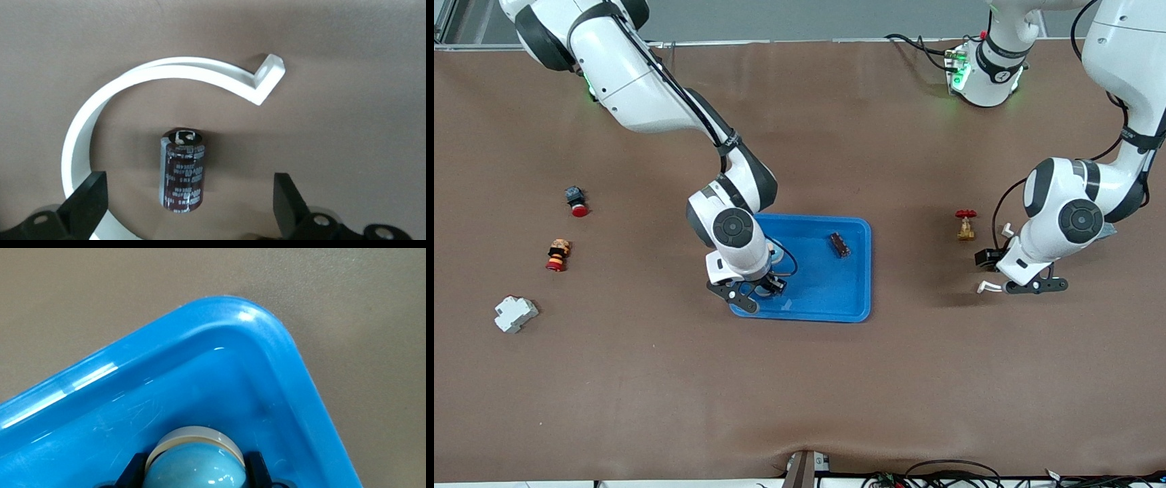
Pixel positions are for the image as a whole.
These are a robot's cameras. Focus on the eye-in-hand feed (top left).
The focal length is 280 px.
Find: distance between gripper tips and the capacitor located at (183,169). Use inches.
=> 0.4 in away.
